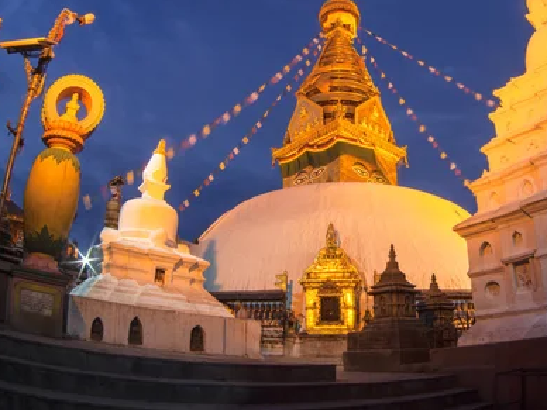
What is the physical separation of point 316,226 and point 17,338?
76.4ft

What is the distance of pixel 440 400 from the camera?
7.86 meters

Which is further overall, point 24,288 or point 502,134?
point 502,134

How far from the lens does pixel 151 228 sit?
637 inches

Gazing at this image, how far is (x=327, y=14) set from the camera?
44673 mm

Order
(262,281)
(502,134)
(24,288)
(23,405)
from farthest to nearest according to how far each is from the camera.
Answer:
(262,281) > (502,134) > (24,288) > (23,405)

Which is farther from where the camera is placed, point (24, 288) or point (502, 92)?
point (502, 92)

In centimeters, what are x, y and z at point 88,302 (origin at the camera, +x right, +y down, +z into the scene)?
(-406, 216, 1196)

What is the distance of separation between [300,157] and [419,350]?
90.6 ft

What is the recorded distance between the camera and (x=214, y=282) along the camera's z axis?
28.1 m

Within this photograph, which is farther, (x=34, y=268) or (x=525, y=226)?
(x=525, y=226)

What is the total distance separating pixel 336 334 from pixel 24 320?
16.3 meters

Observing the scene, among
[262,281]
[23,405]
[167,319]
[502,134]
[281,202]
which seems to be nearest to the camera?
[23,405]

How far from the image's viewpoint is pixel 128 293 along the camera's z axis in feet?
45.2

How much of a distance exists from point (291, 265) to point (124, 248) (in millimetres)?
13452

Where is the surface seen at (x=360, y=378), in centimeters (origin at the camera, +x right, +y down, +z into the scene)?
(155, 309, 912)

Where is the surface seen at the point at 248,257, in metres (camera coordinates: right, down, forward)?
(-1.29, 2.85, 28.59)

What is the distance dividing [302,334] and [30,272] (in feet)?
51.2

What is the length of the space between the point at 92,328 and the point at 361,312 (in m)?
14.8

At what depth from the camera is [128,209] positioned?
16410mm

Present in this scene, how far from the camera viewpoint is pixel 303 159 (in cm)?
3832

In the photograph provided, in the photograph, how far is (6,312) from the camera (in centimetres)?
794

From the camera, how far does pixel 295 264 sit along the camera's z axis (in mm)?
27094
